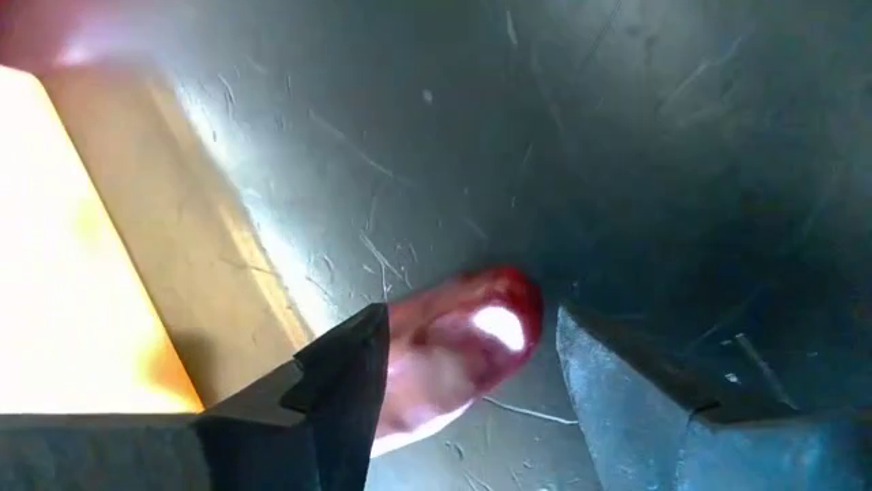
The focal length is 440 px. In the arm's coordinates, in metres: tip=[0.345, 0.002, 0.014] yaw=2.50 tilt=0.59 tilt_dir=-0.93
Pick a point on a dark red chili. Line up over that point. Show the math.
Dark red chili: at (470, 343)
Spot straight below the gripper: (490, 319)
Error right in the image: about -0.004 m
Error up in the image: about -0.006 m
Image right, in the arm's axes = (cos(yaw), sin(yaw)) = (cos(2.50), sin(2.50)) = (-0.801, 0.598)
Image up, in the arm's axes = (-sin(yaw), cos(yaw)) = (-0.598, -0.801)
Move = error right * image right + error up * image up = -0.004 * (-0.801, 0.598) + (-0.006) * (-0.598, -0.801) = (0.007, 0.002) m
New position = tip + move = (0.345, 0.002) + (0.007, 0.002) = (0.352, 0.004) m
Distance to move = sqrt(0.007^2 + 0.002^2) = 0.007 m
Lined up to begin with (within 0.02 m)? 0.007 < 0.02, so yes
